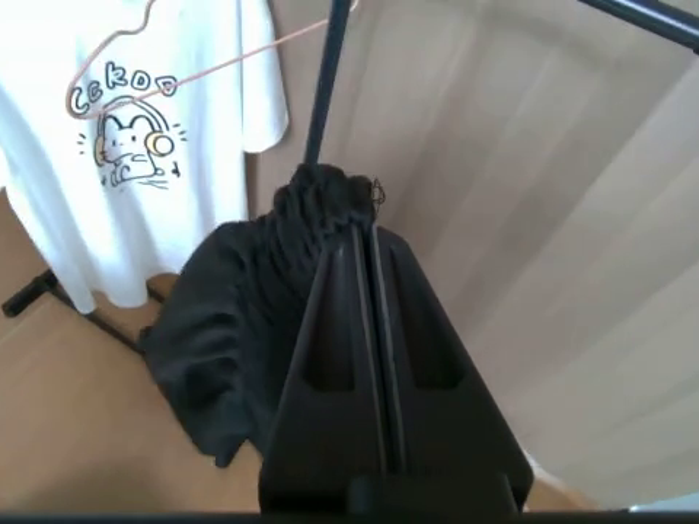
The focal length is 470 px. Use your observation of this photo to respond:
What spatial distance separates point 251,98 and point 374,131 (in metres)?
0.230

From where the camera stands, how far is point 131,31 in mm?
658

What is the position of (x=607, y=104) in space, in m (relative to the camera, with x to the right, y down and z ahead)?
(0.357, -0.218, 0.670)

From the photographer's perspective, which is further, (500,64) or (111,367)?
(111,367)

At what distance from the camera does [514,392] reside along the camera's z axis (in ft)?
4.064

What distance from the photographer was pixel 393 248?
118 millimetres

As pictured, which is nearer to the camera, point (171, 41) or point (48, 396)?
point (171, 41)

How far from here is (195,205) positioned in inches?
37.16

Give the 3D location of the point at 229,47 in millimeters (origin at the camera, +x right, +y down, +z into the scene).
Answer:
(-182, -326, 716)

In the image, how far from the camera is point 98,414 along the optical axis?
1.209 m

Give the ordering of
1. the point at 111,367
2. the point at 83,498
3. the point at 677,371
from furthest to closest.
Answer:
1. the point at 111,367
2. the point at 83,498
3. the point at 677,371

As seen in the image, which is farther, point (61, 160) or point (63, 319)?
point (63, 319)

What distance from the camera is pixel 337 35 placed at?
489 millimetres

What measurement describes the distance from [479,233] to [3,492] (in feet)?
3.972

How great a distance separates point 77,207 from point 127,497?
714 mm

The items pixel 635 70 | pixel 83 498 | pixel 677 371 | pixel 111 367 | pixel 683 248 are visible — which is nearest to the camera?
pixel 635 70

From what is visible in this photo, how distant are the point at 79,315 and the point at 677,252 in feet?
4.725

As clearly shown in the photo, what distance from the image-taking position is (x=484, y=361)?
1.207m

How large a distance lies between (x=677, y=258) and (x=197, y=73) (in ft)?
2.665

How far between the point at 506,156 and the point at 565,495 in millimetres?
1085

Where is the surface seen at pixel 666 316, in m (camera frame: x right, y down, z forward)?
(0.560, 0.097, 0.860)

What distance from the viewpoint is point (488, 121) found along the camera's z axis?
2.507 feet

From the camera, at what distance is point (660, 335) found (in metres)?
0.895
